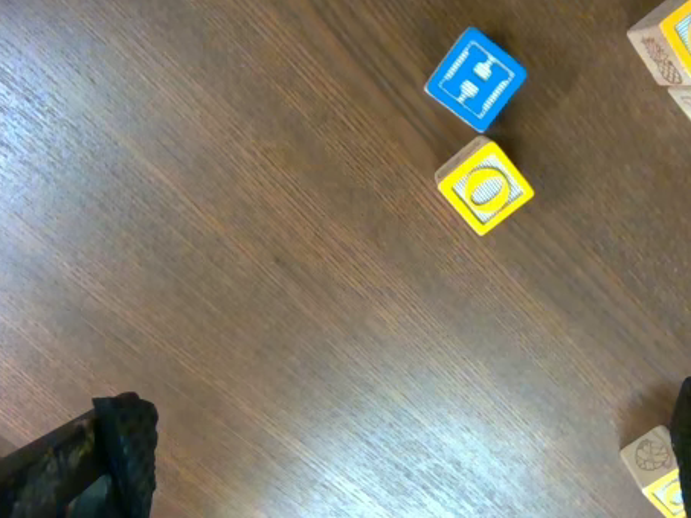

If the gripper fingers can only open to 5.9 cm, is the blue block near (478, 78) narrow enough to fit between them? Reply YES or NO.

YES.

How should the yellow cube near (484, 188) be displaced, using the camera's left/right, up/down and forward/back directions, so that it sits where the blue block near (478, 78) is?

0.5 cm to the left, 4.2 cm up, 1.4 cm back.

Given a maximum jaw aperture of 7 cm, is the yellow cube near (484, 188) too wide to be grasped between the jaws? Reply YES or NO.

NO.

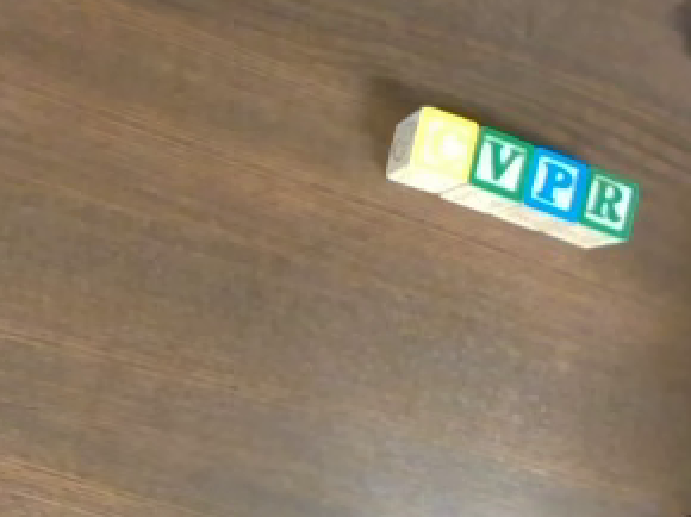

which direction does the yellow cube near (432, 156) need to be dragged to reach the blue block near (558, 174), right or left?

Right.

